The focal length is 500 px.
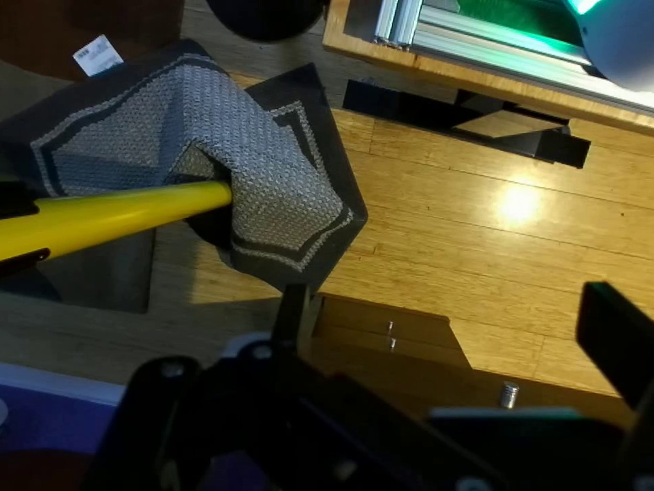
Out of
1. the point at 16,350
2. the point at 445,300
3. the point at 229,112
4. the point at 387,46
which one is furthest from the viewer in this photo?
the point at 16,350

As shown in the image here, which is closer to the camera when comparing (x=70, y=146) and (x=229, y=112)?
(x=229, y=112)

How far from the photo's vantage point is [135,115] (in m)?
1.273

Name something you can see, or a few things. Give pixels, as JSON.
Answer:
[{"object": "silver knob", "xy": [507, 396]}]

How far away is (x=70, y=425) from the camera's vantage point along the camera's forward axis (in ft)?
4.141

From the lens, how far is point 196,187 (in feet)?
3.295

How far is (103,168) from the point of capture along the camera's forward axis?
1304mm

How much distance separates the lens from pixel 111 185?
130.4cm

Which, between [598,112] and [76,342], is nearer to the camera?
[598,112]

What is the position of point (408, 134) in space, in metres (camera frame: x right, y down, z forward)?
(0.218, -0.295, 1.325)

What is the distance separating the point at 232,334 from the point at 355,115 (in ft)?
2.342

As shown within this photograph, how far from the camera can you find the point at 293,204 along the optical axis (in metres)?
1.222

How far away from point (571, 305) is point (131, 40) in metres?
1.387

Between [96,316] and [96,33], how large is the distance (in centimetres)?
77.6

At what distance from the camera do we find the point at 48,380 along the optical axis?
1477mm

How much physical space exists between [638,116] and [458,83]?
18.9 centimetres

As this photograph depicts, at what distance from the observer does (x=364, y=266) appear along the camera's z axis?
1.404 m

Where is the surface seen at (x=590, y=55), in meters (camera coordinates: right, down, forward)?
(0.251, -0.181, 0.466)
